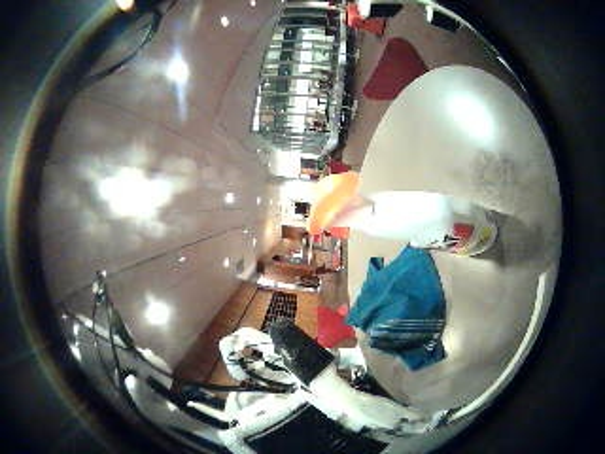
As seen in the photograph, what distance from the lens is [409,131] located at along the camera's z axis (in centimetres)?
32.0

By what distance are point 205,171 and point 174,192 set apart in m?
0.814

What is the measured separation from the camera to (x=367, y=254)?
578 mm

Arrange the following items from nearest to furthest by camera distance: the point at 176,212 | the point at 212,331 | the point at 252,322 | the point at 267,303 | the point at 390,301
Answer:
the point at 390,301, the point at 176,212, the point at 212,331, the point at 252,322, the point at 267,303

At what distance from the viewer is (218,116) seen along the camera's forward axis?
2342 mm

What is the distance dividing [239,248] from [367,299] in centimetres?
415.7

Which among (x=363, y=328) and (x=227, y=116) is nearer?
(x=363, y=328)

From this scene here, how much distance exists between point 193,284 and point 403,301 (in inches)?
125.97

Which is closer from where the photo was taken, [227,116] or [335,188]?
[335,188]

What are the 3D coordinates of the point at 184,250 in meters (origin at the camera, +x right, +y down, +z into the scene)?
(-2.036, 0.459, 2.007)

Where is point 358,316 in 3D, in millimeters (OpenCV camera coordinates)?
(147, 246, 324)

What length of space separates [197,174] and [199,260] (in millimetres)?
1626

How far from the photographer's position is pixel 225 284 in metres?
3.341

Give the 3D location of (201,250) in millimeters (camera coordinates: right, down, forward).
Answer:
(-2005, 528, 2455)

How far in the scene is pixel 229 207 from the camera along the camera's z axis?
10.958ft

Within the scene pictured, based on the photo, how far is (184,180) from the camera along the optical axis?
1903 mm

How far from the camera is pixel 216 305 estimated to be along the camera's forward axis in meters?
2.911

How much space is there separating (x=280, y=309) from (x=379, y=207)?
14.704 ft

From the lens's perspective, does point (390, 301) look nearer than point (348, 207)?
No

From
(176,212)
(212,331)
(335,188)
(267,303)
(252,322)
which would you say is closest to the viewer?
(335,188)

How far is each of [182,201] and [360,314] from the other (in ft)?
8.953

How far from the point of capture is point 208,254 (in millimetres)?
2680

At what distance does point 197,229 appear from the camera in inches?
91.54
